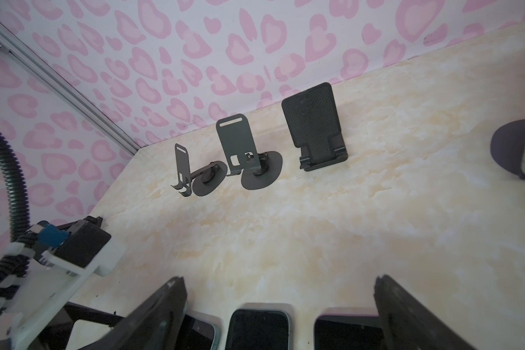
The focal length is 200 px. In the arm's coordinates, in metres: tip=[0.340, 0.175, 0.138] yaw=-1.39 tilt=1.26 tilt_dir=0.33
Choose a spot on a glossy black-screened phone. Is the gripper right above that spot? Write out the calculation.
Glossy black-screened phone: pixel (339, 332)
Going straight down, the gripper lands at: (332, 327)
Offset right in the image: about 0.004 m
Offset up in the image: about -0.004 m
Image right, in the arm's axes = (cos(yaw), sin(yaw)) = (cos(-1.39), sin(-1.39)) = (0.180, -0.984)
Image up, in the arm's axes = (-sin(yaw), cos(yaw)) = (0.984, 0.180)
Move = offset right * image right + offset up * image up = 0.004 * (0.180, -0.984) + (-0.004) * (0.984, 0.180) = (-0.003, -0.005) m
Goal = tip + move = (0.340, 0.175) + (-0.003, -0.005) = (0.337, 0.170) m
Distance to move = sqrt((-0.003)^2 + (-0.005)^2) = 0.006 m
Lined up (within 0.02 m)? 0.006 < 0.02, so yes
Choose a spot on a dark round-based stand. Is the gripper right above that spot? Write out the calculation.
Dark round-based stand: pixel (253, 181)
Going straight down, the gripper lands at: (332, 327)
Offset right in the image: about -0.101 m
Offset up in the image: about 0.203 m
Image right, in the arm's axes = (cos(yaw), sin(yaw)) = (cos(-1.39), sin(-1.39)) = (0.180, -0.984)
Image up, in the arm's axes = (-sin(yaw), cos(yaw)) = (0.984, 0.180)
Move = offset right * image right + offset up * image up = -0.101 * (0.180, -0.984) + 0.203 * (0.984, 0.180) = (0.182, 0.136) m
Goal = tip + move = (0.340, 0.175) + (0.182, 0.136) = (0.522, 0.311) m
Distance to move = sqrt(0.182^2 + 0.136^2) = 0.227 m
Lined up (within 0.02 m)? 0.227 >= 0.02, so no
